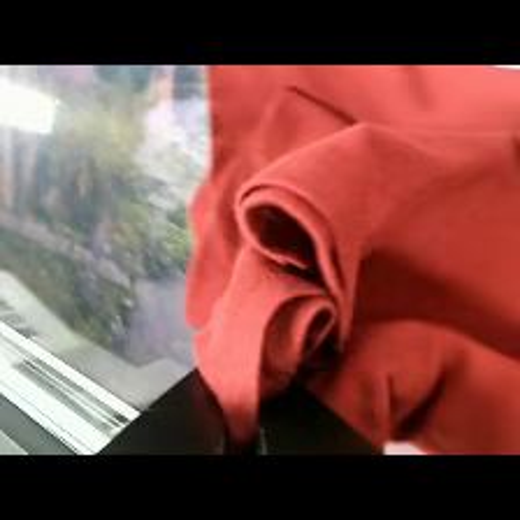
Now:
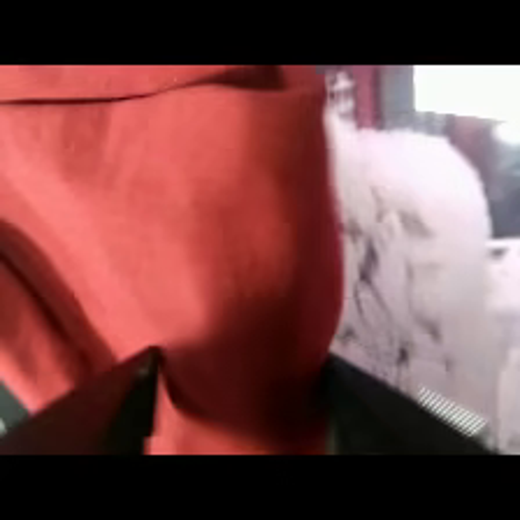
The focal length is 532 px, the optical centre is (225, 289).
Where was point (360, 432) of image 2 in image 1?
on the gripper
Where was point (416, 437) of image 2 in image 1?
on the gripper
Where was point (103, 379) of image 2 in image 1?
on the gripper
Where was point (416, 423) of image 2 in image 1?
on the gripper
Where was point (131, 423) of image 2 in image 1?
on the gripper
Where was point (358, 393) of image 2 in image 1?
on the gripper
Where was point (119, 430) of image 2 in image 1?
on the gripper
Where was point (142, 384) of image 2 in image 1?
on the gripper
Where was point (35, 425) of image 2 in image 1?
on the gripper
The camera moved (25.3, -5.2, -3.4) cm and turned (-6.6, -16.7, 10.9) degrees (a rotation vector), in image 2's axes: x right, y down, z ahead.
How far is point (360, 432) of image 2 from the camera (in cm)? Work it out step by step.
In image 1: it moves with the camera, so can't triangulate
Estimated depth ≈ 12.3 cm
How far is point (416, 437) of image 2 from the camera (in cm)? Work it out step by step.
In image 1: it moves with the camera, so can't triangulate
Estimated depth ≈ 10.5 cm
